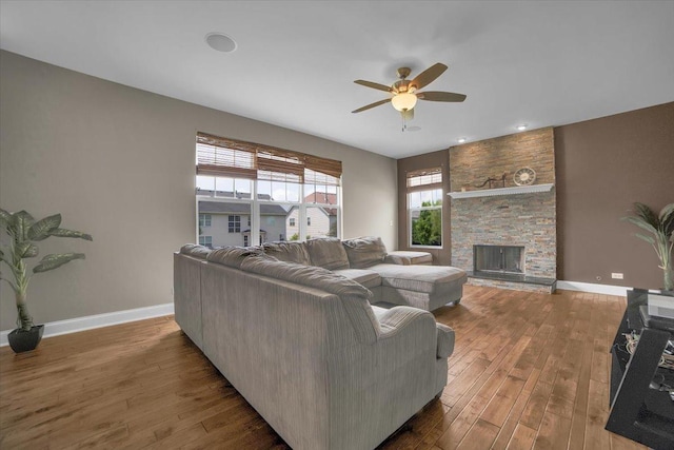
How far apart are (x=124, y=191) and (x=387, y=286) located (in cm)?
348

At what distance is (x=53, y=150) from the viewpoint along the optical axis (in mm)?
2918

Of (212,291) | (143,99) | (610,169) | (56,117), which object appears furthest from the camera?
(610,169)

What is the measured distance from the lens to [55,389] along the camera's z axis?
1.93 meters

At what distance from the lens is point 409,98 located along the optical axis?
2752mm

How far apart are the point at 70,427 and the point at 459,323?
3.36 m

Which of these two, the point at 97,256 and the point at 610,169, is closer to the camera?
the point at 97,256

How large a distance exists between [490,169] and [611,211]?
194cm

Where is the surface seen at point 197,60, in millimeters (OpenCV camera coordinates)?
(-1437, -1691, 2826)

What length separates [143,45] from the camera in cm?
258

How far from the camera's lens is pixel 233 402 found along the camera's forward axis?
70.1 inches

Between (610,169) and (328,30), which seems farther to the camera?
(610,169)

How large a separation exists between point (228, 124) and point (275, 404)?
3.94 meters

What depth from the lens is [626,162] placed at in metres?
4.23

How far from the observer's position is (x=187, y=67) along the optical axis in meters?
2.95

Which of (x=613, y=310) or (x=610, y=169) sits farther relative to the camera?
(x=610, y=169)

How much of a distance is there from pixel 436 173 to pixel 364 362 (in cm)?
604

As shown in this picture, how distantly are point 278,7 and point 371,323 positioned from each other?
240 centimetres

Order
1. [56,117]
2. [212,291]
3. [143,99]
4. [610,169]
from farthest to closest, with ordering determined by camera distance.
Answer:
[610,169] > [143,99] > [56,117] > [212,291]

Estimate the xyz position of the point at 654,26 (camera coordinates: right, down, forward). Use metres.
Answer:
(2.71, -1.69, 2.34)

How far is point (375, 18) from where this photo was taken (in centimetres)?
226

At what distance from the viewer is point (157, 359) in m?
2.35

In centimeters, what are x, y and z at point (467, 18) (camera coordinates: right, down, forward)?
(107, -170, 226)
